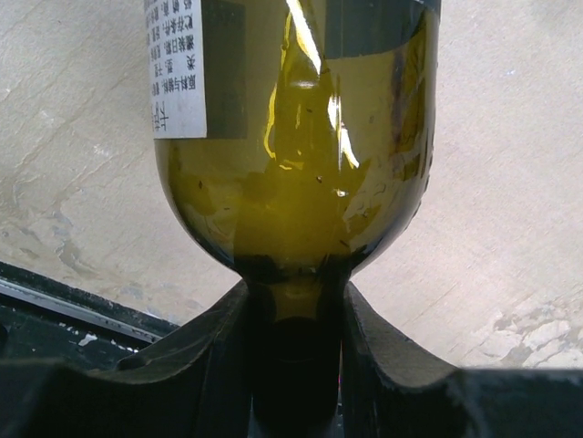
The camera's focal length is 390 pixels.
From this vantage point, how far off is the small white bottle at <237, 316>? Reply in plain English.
I can't see the small white bottle here.
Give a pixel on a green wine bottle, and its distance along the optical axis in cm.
<292, 137>, 8.9 centimetres
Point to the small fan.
There isn't a small fan in this view.
